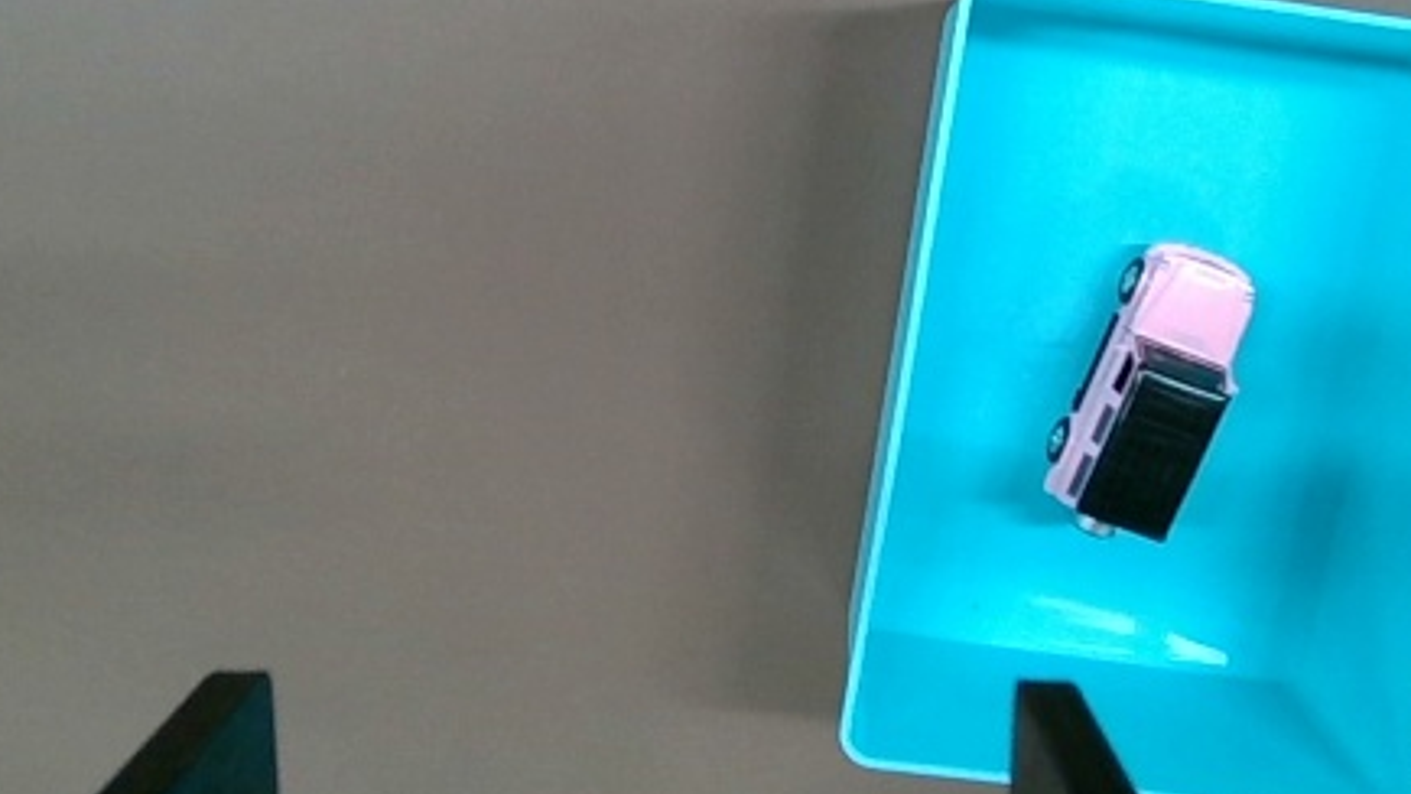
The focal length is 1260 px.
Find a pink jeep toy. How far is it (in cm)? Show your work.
Pixel: (1146, 408)
Edge pixels: (1089, 530), (1214, 254)
Apparent size = sqrt((1214 - 1089)^2 + (530 - 254)^2) = 303 px
Physical size ≈ 13.1 cm
Distance = focal length * physical size / apparent size = 1260 * 13.1 / 303 = 54.5 cm
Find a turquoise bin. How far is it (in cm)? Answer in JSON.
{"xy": [1386, 164], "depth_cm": 56.0}
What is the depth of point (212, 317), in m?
0.584
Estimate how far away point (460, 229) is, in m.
0.575
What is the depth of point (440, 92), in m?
0.565
